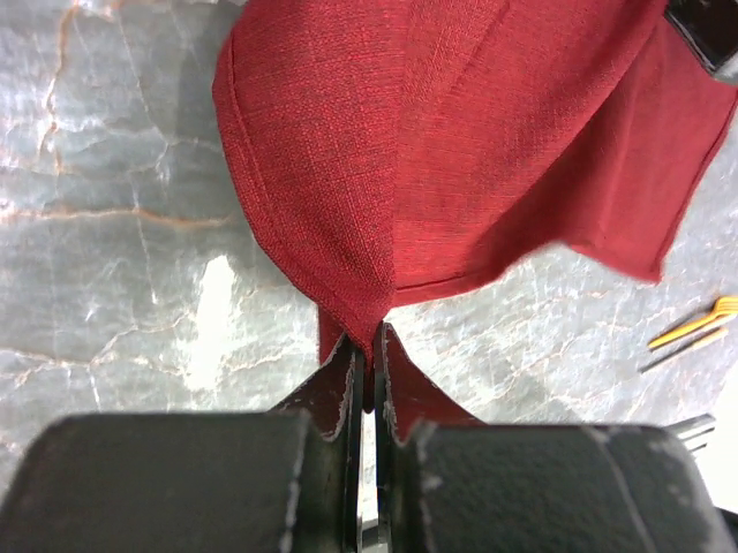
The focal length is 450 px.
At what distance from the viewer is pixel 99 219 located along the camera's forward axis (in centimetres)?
15.1

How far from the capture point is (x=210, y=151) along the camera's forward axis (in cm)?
16.3

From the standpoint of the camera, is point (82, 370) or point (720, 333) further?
point (720, 333)

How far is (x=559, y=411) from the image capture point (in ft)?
1.269

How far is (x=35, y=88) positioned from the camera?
0.131 meters

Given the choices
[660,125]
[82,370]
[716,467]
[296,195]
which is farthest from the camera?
[716,467]

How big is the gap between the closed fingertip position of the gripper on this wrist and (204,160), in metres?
0.087

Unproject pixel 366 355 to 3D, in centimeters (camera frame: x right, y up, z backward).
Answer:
(-0.2, -2.0, -11.8)

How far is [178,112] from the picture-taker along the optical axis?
0.503ft

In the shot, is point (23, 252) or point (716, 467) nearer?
point (23, 252)

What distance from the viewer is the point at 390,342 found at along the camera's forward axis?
0.128 m

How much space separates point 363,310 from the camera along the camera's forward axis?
0.486 feet

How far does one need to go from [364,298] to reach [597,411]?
1.236 ft

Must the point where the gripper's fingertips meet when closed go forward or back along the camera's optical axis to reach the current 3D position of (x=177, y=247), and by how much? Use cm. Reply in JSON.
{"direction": "forward", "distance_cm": 1.9}

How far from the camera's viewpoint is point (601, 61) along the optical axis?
0.796ft

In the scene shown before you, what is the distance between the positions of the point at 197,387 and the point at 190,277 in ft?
0.167

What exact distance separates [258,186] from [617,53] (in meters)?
0.223

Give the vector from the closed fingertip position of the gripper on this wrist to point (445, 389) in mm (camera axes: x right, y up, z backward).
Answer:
(46, -52, -139)

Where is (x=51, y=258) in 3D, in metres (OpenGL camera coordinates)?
(-0.107, 0.007, -0.148)

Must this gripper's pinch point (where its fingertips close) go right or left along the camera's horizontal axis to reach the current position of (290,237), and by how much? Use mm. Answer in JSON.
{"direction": "left", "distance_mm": 25}

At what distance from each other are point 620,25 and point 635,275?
8.18 inches

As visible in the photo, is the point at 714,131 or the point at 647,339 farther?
the point at 647,339

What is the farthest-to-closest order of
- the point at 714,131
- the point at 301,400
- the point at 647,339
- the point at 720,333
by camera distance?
1. the point at 720,333
2. the point at 647,339
3. the point at 714,131
4. the point at 301,400

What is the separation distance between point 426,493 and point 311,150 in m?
0.112

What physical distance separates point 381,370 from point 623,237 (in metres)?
0.300

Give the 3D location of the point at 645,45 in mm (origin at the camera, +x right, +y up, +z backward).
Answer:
(159, 138, -264)

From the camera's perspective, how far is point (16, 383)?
0.155 m
